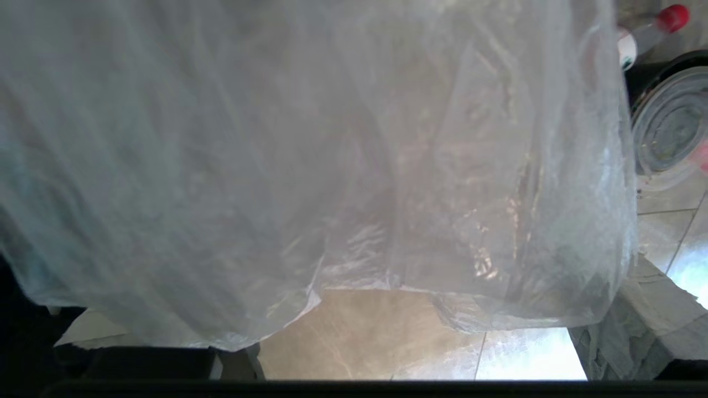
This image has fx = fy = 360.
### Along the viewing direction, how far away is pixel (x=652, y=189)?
Roughly 60.1 centimetres from the viewpoint.

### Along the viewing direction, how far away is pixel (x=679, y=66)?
Roughly 45.9 centimetres from the viewpoint.

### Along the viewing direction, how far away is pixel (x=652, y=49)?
Roughly 48.2 centimetres from the viewpoint.

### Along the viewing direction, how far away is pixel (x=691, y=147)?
Roughly 56.0 centimetres from the viewpoint.

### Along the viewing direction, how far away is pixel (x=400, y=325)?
Roughly 61.6 centimetres from the viewpoint.

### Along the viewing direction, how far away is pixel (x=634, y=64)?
Roughly 48.4 centimetres from the viewpoint.

